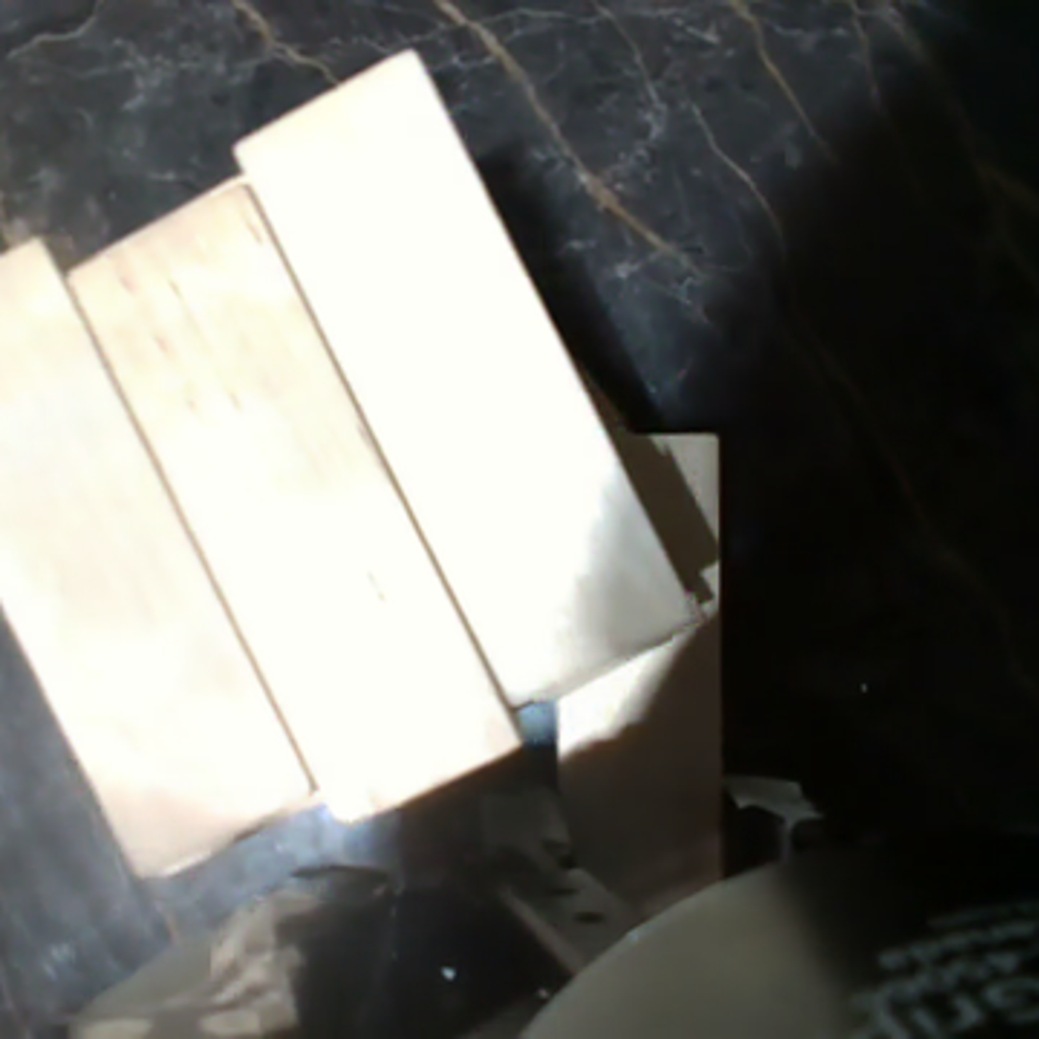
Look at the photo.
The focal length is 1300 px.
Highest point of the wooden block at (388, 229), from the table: 2.9 inches
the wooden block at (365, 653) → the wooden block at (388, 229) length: 2.0 inches
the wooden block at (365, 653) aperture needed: 0.9 inches
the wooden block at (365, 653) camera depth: 6.1 inches
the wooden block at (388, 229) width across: 0.9 inches
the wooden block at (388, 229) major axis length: 2.9 inches
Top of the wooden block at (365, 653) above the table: 2.9 inches
